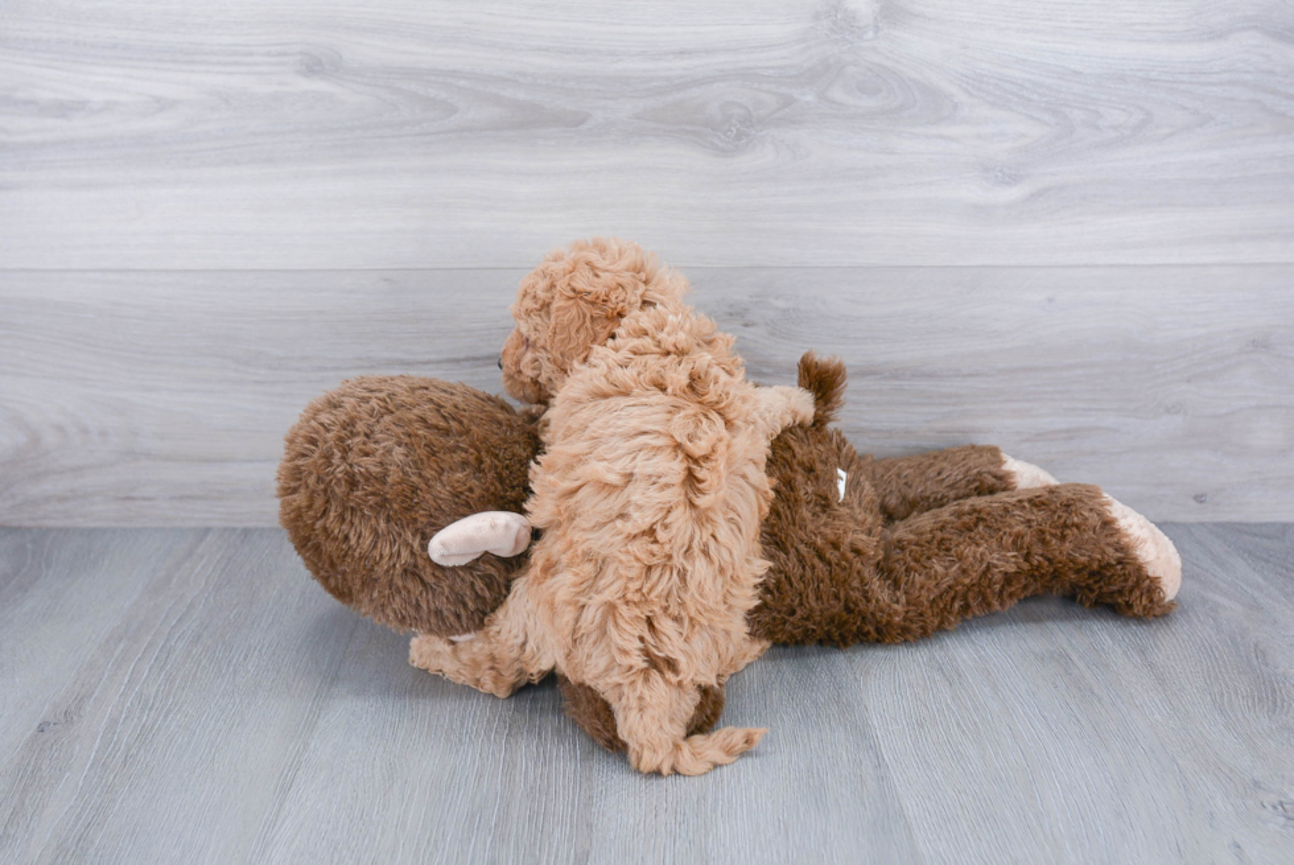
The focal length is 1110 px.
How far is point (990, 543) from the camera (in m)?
0.74
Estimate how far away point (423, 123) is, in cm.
78.3
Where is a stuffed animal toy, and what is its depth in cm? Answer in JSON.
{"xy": [807, 531], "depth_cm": 72.1}
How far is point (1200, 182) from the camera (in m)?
0.80
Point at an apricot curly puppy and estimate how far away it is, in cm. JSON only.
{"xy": [633, 505], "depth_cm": 61.1}
